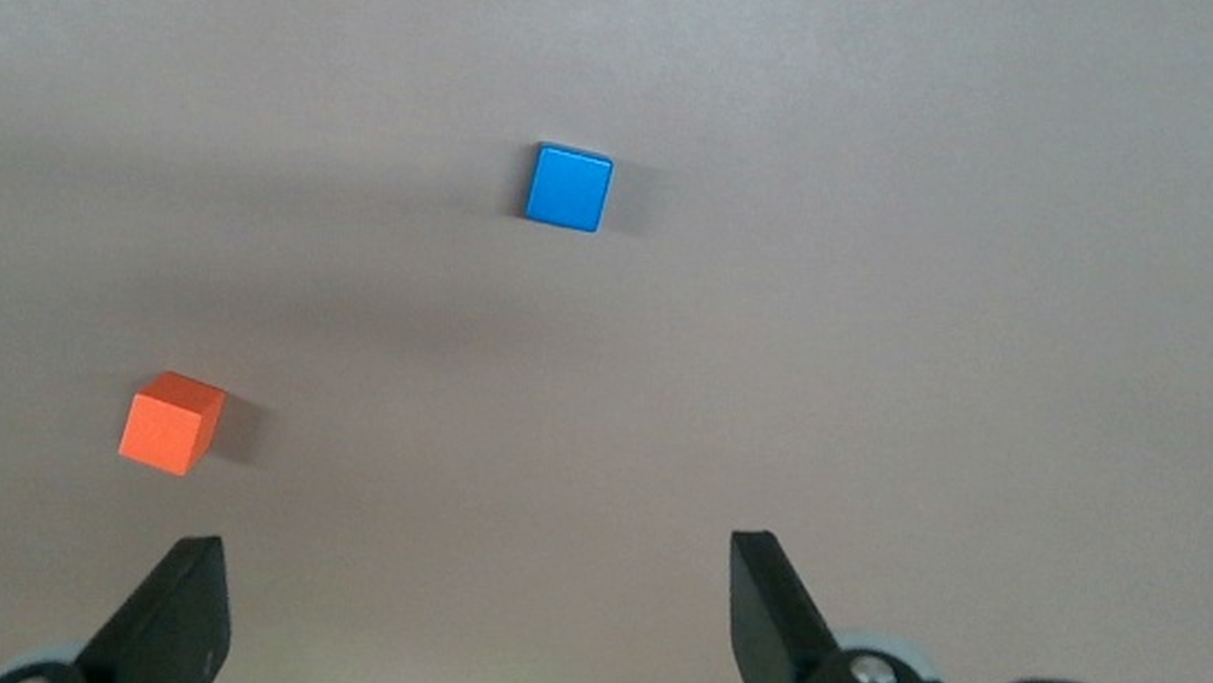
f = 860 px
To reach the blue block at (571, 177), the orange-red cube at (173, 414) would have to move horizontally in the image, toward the right.
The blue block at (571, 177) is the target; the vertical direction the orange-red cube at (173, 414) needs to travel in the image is up.
